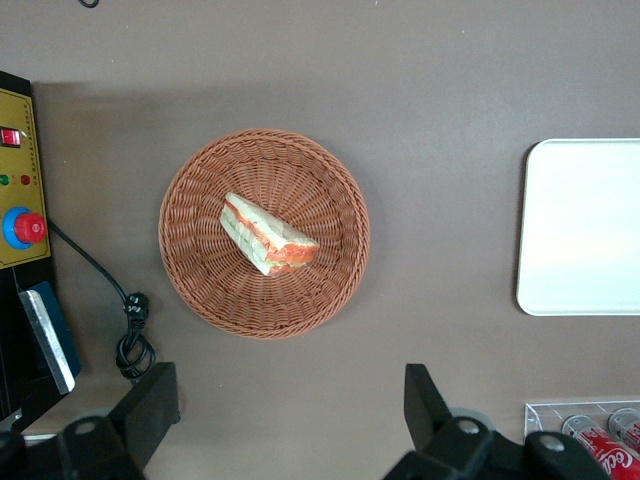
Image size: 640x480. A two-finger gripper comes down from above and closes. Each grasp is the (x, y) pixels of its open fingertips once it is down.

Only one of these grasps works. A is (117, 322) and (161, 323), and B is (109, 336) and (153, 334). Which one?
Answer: A

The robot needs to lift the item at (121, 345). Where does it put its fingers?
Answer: [[124, 326], [148, 333]]

